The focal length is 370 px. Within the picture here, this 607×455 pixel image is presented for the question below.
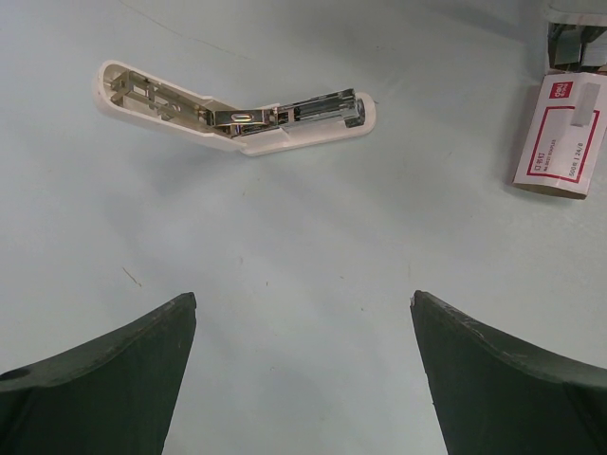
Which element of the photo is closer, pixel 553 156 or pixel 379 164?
pixel 553 156

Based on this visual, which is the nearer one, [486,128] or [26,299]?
[486,128]

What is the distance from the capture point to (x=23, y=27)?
1.257 ft

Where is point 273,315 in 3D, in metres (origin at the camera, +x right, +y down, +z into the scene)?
(-0.025, 0.063, 0.273)

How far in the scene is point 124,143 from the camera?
0.328m

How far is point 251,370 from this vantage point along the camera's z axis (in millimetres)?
275

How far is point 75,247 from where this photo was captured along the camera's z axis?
13.25 inches

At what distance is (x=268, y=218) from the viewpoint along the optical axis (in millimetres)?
280

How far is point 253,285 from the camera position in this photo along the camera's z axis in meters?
0.280

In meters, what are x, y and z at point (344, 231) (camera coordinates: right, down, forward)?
(0.027, 0.001, 0.261)

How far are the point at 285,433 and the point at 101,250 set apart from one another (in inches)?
8.63

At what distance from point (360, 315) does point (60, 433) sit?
0.671 feet

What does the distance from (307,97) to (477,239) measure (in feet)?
0.512

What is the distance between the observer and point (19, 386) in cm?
6.9

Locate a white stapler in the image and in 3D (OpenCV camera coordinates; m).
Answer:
[237,117], at (-0.048, -0.079, 0.258)

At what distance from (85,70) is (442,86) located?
1.063ft

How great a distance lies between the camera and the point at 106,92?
0.679 feet

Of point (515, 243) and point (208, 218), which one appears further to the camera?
point (208, 218)
